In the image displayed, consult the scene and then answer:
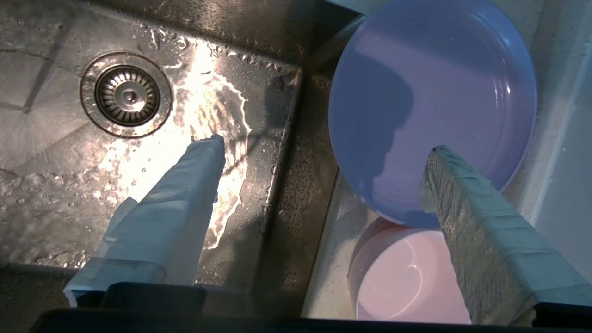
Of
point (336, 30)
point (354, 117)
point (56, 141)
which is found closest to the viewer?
point (354, 117)

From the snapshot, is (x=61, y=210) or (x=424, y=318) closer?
(x=424, y=318)

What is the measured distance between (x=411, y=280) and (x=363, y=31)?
0.241 m

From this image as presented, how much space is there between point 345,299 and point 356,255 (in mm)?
53

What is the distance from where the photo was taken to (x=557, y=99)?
261 mm

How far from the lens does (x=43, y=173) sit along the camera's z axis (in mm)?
421

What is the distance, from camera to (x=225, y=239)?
1.641 feet

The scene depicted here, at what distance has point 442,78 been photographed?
10.60 inches

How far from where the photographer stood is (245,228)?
0.506 m

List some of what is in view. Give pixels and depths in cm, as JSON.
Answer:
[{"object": "drain", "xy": [125, 95], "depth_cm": 43.2}]

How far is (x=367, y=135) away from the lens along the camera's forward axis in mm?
264

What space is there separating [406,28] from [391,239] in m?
0.182

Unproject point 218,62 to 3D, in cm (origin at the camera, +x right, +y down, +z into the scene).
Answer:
(-12.1, -16.0, 45.8)

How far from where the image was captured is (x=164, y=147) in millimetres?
456

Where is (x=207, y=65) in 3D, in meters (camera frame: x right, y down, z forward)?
(-0.137, -0.154, 0.454)

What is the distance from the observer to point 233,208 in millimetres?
495

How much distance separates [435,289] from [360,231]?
9.7 centimetres

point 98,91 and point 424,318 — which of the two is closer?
point 424,318
